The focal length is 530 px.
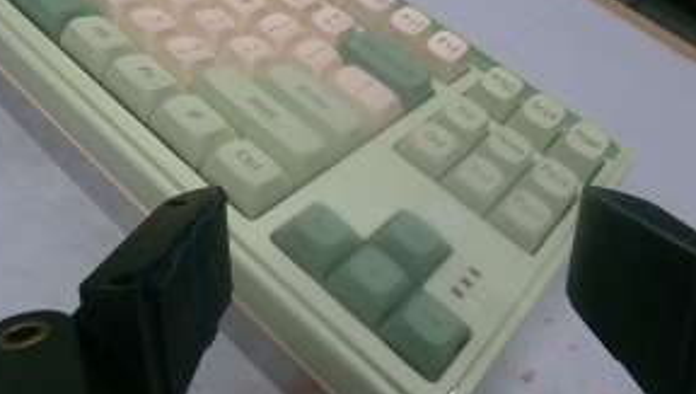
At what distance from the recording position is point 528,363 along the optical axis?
0.546ft

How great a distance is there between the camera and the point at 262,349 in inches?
5.74

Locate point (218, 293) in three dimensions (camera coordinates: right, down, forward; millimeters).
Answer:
(-23, 17, 95)

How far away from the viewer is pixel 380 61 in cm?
19.6

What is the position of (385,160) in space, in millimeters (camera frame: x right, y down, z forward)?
(13, -12, 174)

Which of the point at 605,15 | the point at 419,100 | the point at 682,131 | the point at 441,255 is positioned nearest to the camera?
the point at 441,255

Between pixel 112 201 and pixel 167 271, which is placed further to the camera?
pixel 112 201

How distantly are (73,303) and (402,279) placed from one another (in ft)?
0.287

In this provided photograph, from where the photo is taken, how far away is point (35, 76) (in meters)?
0.169

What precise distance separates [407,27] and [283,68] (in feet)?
0.193

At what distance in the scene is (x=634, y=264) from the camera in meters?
0.085

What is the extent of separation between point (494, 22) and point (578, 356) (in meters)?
0.223

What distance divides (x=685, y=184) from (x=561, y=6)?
6.77 inches

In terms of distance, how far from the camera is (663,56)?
0.367 meters

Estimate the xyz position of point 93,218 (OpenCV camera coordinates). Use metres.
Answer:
(-0.076, 0.007, 0.158)

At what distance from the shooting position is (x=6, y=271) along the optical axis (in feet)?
0.462

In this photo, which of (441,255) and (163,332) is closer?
(163,332)

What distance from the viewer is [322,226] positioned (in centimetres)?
14.4

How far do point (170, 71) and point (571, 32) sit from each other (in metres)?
0.283

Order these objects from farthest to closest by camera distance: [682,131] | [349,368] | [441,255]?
[682,131] → [441,255] → [349,368]

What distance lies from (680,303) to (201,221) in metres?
0.075

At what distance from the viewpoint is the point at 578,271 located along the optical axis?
0.100m

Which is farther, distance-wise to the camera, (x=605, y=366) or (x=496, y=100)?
(x=496, y=100)
